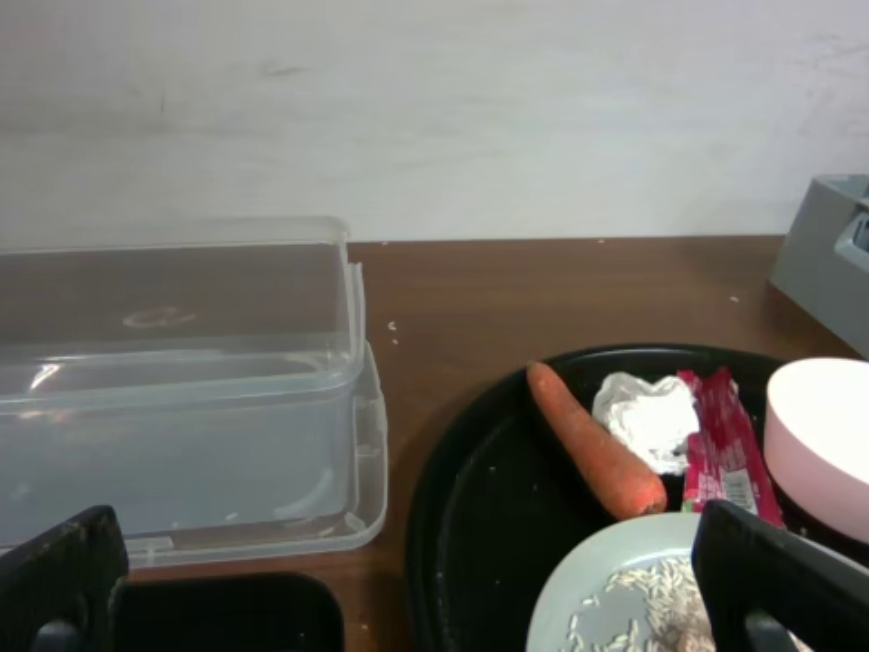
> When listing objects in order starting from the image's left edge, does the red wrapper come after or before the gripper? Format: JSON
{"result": "after"}
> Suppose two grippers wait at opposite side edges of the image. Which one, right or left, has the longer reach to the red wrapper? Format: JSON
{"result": "left"}
